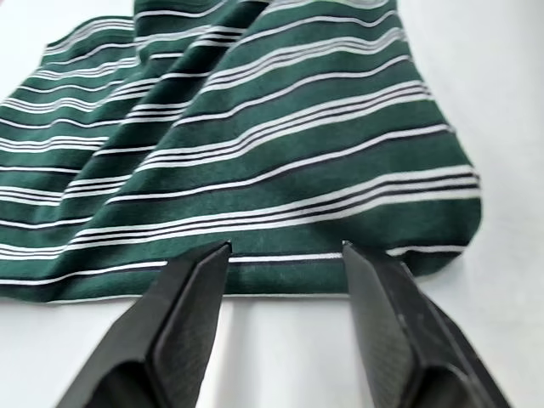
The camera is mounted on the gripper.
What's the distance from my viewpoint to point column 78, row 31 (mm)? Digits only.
233
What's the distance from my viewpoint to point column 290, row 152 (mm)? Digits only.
117
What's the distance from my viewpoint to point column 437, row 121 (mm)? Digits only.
105
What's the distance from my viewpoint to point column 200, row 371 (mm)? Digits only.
73
